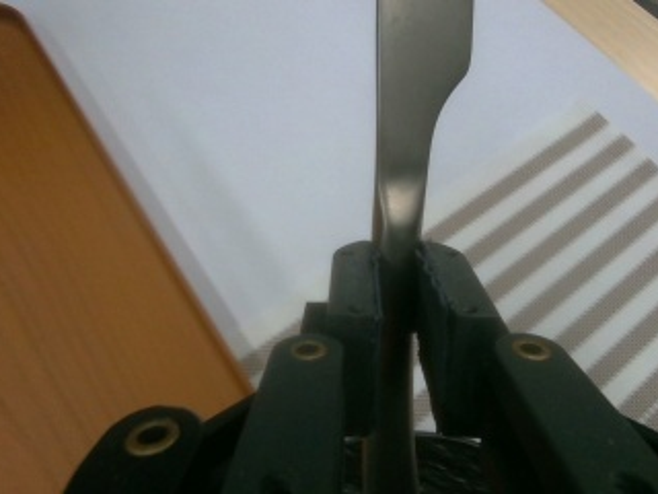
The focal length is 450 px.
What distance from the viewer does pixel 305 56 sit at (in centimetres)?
31.8

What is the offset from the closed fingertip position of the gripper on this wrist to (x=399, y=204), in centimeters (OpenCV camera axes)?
(-0.3, -1.4, -3.1)

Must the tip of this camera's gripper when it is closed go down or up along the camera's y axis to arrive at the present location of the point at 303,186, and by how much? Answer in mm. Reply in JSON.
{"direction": "up", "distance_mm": 44}

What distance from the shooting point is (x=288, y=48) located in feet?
1.05

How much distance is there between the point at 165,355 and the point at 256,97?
0.17 meters

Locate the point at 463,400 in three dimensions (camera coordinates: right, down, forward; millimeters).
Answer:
(22, 25, 72)

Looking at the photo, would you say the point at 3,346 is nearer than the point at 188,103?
Yes

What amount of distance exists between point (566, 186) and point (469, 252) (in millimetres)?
82

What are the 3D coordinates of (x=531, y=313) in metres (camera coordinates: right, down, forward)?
(0.113, 0.037, 0.242)

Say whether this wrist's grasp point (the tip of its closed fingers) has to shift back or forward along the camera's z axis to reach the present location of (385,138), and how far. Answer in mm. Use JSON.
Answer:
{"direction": "back", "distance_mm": 34}

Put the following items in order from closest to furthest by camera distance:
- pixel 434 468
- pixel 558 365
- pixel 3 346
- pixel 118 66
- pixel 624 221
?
1. pixel 558 365
2. pixel 434 468
3. pixel 3 346
4. pixel 624 221
5. pixel 118 66

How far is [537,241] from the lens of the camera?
259mm

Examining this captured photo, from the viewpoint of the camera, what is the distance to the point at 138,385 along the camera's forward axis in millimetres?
229

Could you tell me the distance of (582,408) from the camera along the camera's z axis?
5.3cm

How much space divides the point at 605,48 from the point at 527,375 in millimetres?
369

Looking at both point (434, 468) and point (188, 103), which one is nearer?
point (434, 468)

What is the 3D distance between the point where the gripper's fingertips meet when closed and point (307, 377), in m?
0.06

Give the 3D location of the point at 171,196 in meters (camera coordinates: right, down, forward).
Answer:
(-0.094, -0.030, 0.274)

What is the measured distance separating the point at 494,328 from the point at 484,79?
11.31 inches

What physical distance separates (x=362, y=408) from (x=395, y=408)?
0.03 metres

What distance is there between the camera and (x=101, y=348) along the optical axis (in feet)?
0.78

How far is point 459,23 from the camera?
0.243ft

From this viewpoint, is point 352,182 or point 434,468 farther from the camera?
point 352,182

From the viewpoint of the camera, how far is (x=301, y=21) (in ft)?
1.09

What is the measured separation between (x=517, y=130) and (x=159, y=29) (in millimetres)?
262

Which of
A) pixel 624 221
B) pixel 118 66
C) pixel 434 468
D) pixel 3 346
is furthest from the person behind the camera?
pixel 118 66

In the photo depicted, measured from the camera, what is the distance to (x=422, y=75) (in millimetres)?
75
